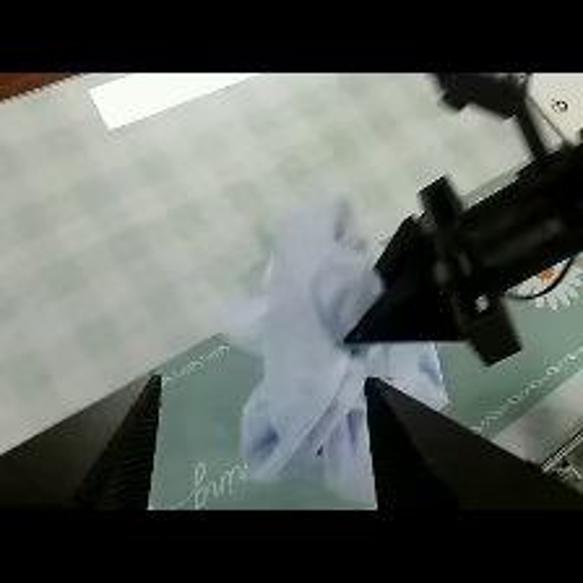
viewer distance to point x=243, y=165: 764 millimeters
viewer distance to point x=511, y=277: 419 millimeters
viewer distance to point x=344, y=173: 791 millimeters
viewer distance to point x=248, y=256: 720 millimeters
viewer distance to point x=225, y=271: 707 millimeters
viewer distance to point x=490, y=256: 419 millimeters
